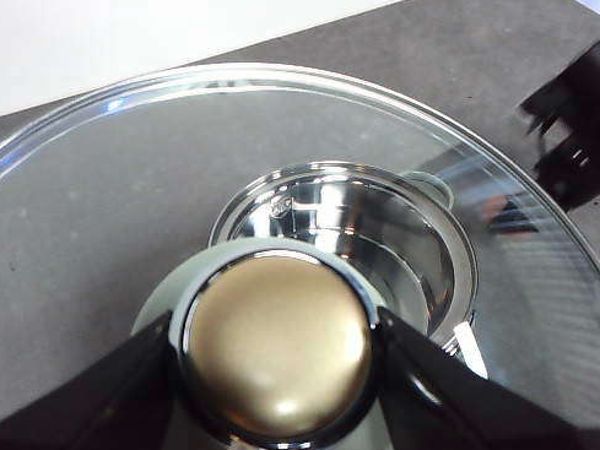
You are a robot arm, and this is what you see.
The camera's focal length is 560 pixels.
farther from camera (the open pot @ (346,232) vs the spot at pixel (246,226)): The open pot @ (346,232)
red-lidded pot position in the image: No red-lidded pot in this image
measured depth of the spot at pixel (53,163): 72.9 cm
